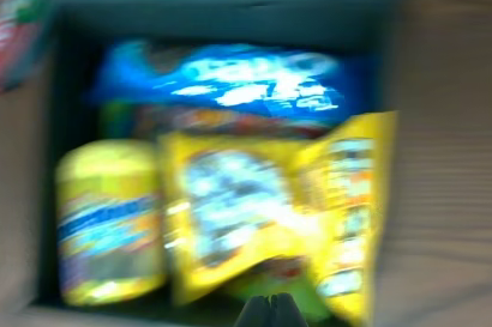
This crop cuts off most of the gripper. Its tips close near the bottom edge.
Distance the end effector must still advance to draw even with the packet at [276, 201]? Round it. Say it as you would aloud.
Five inches
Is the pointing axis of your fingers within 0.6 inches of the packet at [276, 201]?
No
